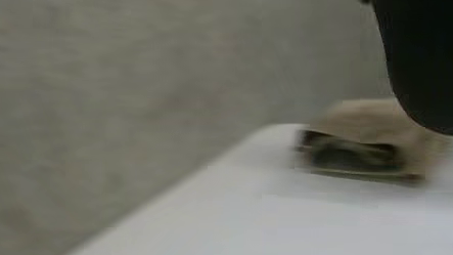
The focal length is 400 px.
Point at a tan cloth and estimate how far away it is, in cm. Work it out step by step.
Location: (367, 138)
Edge pixels: (304, 133), (450, 143)
Span in the image = sqrt((450 - 304)^2 + (143 - 133)^2) = 146 px
Physical span ≈ 20.7 cm
Depth = focal length * physical span / span in the image = 400 * 20.7 / 146 = 56.7 cm
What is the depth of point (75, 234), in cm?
68.9
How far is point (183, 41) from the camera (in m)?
0.896
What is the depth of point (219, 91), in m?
0.958
